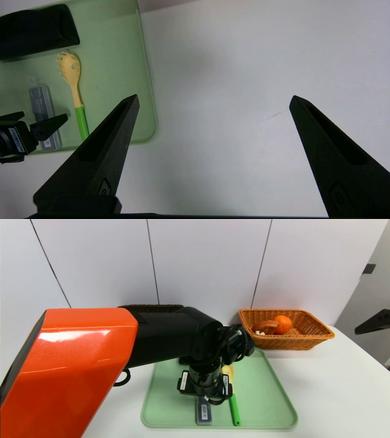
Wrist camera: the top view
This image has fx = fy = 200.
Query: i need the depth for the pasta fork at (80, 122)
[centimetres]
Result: 36.2
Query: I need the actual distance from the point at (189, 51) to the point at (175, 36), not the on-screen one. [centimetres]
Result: 3.5
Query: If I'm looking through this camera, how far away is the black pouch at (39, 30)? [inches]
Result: 12.7
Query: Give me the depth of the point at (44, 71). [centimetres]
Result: 37.3
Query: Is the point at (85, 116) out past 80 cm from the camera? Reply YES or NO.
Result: NO
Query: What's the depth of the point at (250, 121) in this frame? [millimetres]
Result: 332
